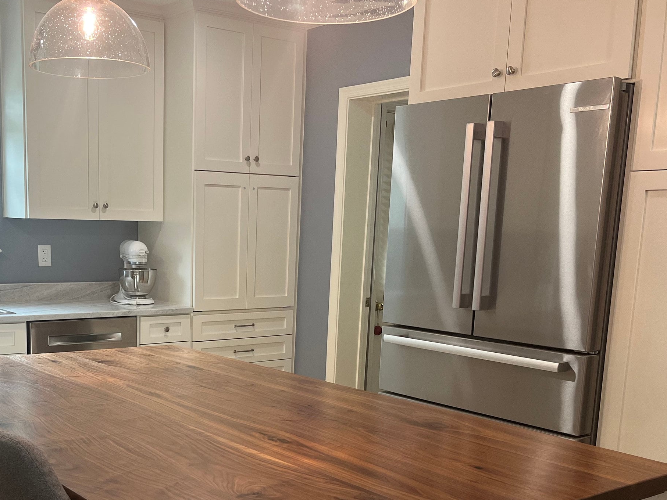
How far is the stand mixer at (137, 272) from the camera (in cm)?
446.9
